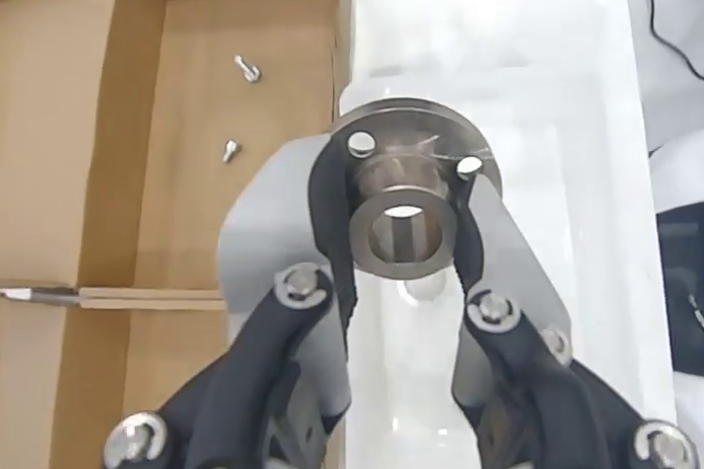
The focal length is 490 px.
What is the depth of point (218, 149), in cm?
47.2
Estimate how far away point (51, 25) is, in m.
0.47
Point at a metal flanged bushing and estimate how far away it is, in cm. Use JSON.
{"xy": [408, 148], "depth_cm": 11.9}
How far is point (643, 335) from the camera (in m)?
0.41
